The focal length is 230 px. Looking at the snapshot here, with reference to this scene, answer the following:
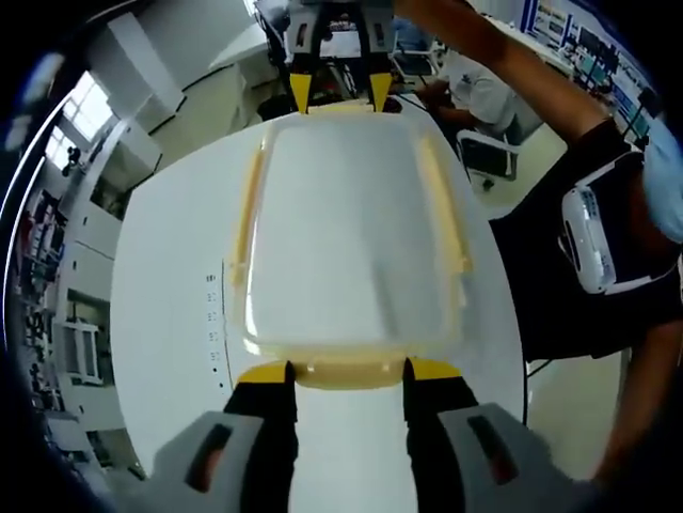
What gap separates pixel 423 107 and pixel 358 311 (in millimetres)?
642

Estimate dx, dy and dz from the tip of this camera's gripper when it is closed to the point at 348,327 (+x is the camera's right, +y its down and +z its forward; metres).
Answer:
(0.003, -0.010, 0.001)

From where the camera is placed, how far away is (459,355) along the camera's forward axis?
32.2cm

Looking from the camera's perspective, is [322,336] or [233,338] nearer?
[322,336]

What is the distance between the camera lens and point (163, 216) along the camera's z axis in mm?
515

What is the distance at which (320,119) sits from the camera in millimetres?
176

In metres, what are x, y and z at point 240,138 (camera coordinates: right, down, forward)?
(-0.325, -0.360, 0.564)

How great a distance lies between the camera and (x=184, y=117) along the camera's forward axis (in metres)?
2.11

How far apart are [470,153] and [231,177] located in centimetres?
92.5

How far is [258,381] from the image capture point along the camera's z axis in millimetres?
82

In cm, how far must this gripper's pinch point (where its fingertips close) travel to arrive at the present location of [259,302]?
5.6

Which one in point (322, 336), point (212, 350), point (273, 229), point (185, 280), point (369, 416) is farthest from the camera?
point (185, 280)

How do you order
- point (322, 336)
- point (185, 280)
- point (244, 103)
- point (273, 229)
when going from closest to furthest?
point (322, 336) < point (273, 229) < point (185, 280) < point (244, 103)

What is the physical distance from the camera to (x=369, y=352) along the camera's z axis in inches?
4.50

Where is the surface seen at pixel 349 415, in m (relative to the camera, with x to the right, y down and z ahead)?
(0.004, 0.267, 0.313)

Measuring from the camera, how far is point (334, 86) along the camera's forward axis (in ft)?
5.04

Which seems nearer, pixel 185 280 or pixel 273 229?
pixel 273 229

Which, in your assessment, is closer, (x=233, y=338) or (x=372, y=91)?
(x=372, y=91)

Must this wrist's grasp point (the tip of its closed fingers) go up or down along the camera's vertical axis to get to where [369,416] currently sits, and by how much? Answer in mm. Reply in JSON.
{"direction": "down", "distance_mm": 217}

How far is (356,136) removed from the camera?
0.559 ft

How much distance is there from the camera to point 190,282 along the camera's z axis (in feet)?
1.40

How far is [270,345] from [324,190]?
10.8 cm

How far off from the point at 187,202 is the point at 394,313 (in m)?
0.65

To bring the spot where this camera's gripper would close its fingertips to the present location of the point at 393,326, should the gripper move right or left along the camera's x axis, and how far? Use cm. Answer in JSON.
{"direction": "right", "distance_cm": 2.9}

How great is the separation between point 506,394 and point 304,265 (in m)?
0.43

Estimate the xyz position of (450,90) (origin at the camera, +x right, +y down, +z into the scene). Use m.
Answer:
(0.432, -0.691, 0.675)

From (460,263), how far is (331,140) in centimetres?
13.7
